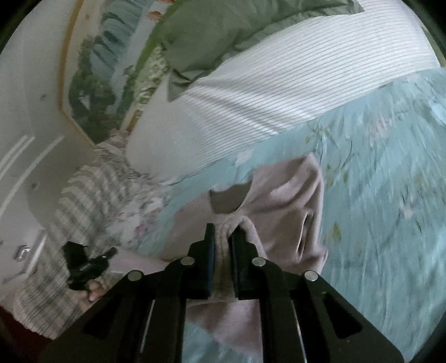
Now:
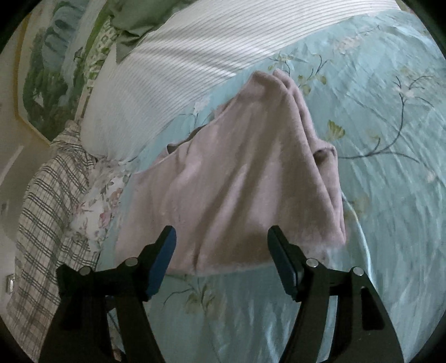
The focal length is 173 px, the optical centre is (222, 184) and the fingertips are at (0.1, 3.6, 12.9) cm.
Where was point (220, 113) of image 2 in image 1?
[257, 182]
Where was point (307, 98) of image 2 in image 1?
[327, 191]
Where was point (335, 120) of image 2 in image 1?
[339, 223]
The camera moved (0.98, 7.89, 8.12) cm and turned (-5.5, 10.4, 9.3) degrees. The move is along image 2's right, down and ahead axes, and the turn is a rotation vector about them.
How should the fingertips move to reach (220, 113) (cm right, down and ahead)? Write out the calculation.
Same point in image 1: (257, 182)
Lens distortion: too large to triangulate
Depth by eye ≈ 32.1 cm
Right of the camera ≈ -0.4 cm
Down from the camera ≈ -14.1 cm
From the fingertips = (right, down, depth) − fingertips = (-0.4, -14.1, 32.1) − (0.1, 3.6, 12.9) = (-0.5, -17.7, 19.2) cm
If I closed now, would that point be between the fingertips? no
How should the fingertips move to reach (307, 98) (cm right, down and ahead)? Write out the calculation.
Same point in image 1: (327, 191)
Lens distortion: too large to triangulate
Depth by eye ≈ 19.0 cm
Right of the camera ≈ 11.4 cm
Down from the camera ≈ -11.6 cm
From the fingertips = (right, down, depth) − fingertips = (11.4, -11.6, 19.0) − (0.1, 3.6, 12.9) = (11.3, -15.2, 6.1) cm
If I closed now, would that point be between the fingertips? no
